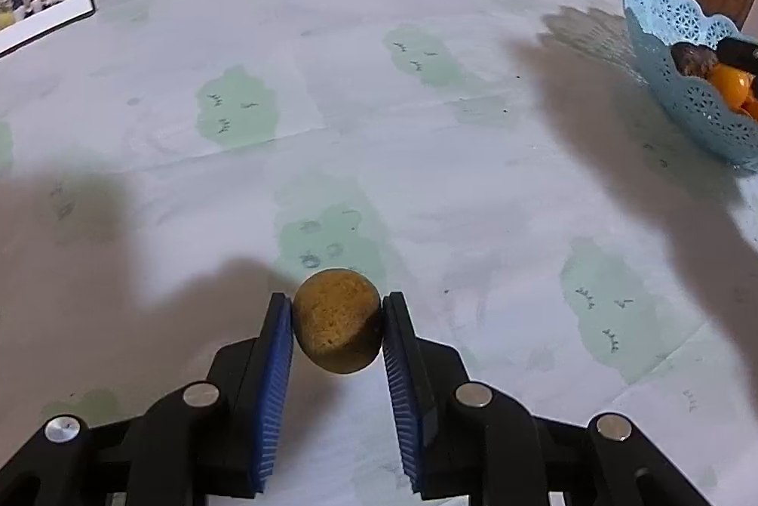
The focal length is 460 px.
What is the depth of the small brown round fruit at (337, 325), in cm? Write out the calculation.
True size ≈ 2.9 cm
Endpoints: (337, 269), (337, 373)
Apparent size = 373 − 269 = 104 px
Depth = focal length × true size ÷ apparent size = 460 × 2.9 ÷ 104 = 12.8 cm
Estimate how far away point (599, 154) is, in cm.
23.7
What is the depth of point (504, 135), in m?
0.24
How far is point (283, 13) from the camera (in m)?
0.31
